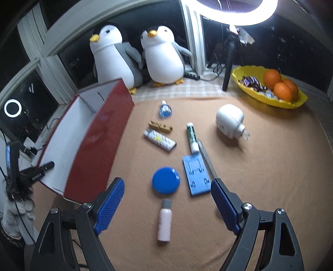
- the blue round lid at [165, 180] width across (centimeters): 5
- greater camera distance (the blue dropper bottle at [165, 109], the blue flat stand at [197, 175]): blue dropper bottle
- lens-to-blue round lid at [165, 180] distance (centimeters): 22
